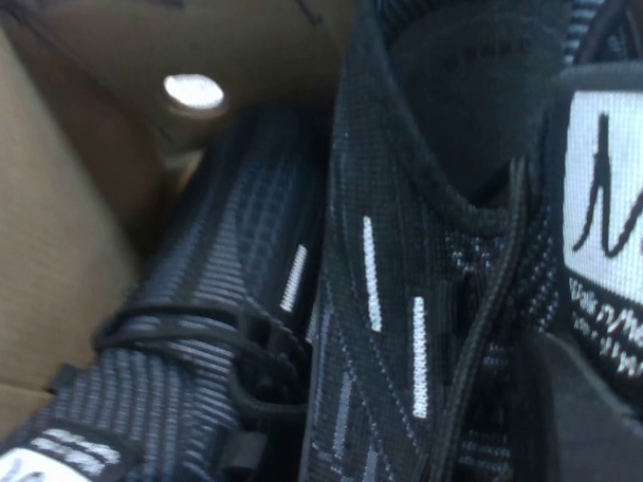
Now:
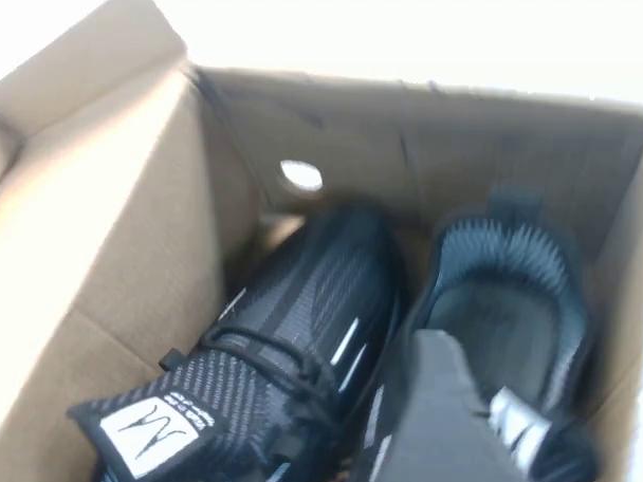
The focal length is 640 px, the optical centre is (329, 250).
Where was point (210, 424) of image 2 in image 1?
[113, 460]
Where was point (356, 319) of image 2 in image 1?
[302, 245]
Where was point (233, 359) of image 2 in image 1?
[137, 353]
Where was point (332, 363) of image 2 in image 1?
[285, 309]
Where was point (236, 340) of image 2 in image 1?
[142, 324]
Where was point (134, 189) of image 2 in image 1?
out of view
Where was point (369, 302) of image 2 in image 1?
[315, 218]
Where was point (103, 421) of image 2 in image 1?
out of view
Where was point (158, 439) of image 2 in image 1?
out of view
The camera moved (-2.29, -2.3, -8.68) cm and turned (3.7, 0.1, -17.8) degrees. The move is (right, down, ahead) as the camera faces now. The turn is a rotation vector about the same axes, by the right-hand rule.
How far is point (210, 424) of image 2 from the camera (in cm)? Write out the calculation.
Same point in image 1: (113, 460)
Lens distortion: small
Corrected for the turn = (113, 460) rotated by (-3.7, -0.1, 17.8) degrees = (46, 428)
Parallax in x = 46 - 210 = -164 px
Pixels from centre = 46 - 329 = -283 px
Depth = (focal length * move right - pixels from centre * move ahead) / parallax = (640 * (-2.29) - (-283) * (-8.68)) / (-164) = (-1465.6 - 2456.44) / (-164) = -3922.04 / (-164) = 23.9 cm
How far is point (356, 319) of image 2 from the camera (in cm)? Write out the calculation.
Same point in image 1: (302, 245)
Lens distortion: small
Corrected for the turn = (302, 245) rotated by (-3.7, -0.1, 17.8) degrees = (297, 278)
Parallax in x = 297 - 356 = -59 px
Pixels from centre = 297 - 329 = -32 px
Depth = (focal length * move right - pixels from centre * move ahead) / parallax = (640 * (-2.29) - (-32) * (-8.68)) / (-59) = (-1465.6 - 277.76) / (-59) = -1743.36 / (-59) = 29.5 cm
